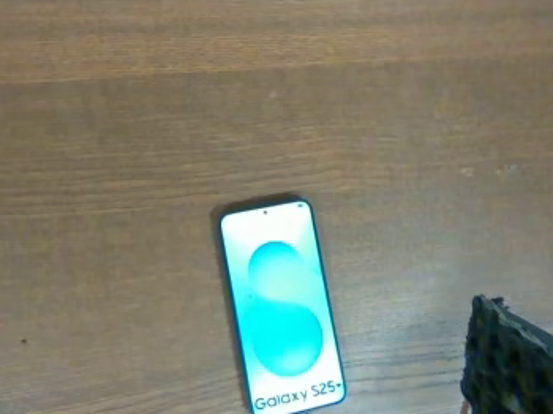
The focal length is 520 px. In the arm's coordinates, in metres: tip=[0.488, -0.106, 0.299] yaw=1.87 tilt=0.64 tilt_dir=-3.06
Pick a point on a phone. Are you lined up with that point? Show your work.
Phone: at (293, 368)
Spot straight below the gripper: (167, 257)
Offset right in the picture ≈ 0.099 m
Offset up in the picture ≈ -0.083 m
Picture right, in the arm's axes = (cos(yaw), sin(yaw)) = (cos(1.87), sin(1.87)) = (-0.295, 0.956)
Picture up, in the arm's axes = (-sin(yaw), cos(yaw)) = (-0.956, -0.295)
Move = offset right × picture right + offset up × picture up = 0.099 × (-0.295, 0.956) + (-0.083) × (-0.956, -0.295) = (0.050, 0.119) m
Goal = tip + move = (0.488, -0.106) + (0.050, 0.119) = (0.538, 0.013) m
Distance to move = √(0.050² + 0.119²) = 0.129 m
Lined up (within 0.02 m)? 0.129 ≥ 0.02, so no
